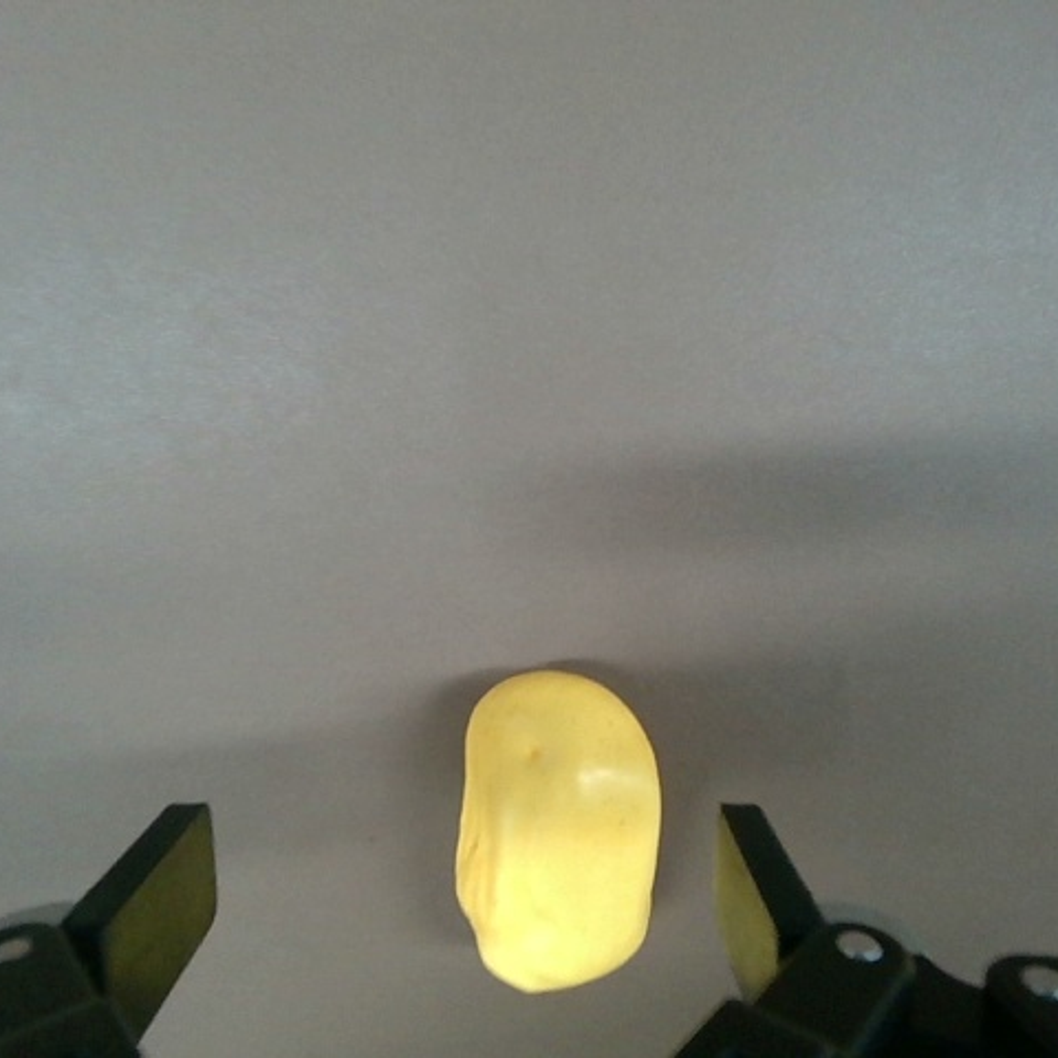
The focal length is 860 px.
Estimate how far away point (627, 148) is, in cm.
25.3
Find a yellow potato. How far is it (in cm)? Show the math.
Pixel: (560, 814)
Edges: (547, 987), (571, 675)
Size in the image = √((571 − 547)² + (987 − 675)²) = 313 px
Physical size ≈ 8.6 cm
Depth = focal length × physical size ÷ size in the image = 860 × 8.6 ÷ 313 = 23.6 cm
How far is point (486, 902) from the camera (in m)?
0.235
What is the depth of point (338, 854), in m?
0.280
